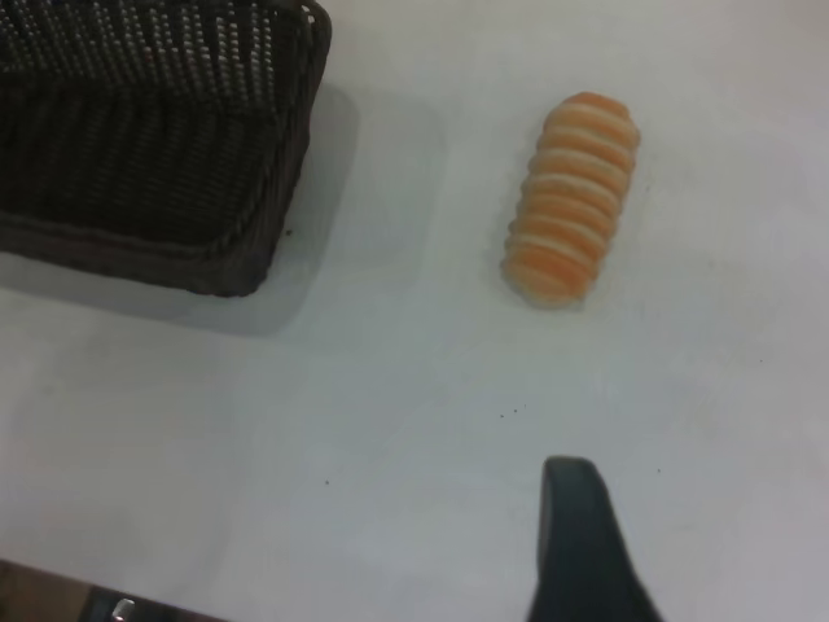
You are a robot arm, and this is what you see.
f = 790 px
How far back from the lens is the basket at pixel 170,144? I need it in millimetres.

566 millimetres

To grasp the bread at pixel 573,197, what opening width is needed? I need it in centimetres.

6.2 centimetres

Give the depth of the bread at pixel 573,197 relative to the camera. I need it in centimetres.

48.0 centimetres

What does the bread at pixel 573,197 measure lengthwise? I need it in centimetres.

14.5 centimetres

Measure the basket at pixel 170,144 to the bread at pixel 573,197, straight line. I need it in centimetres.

28.8 centimetres

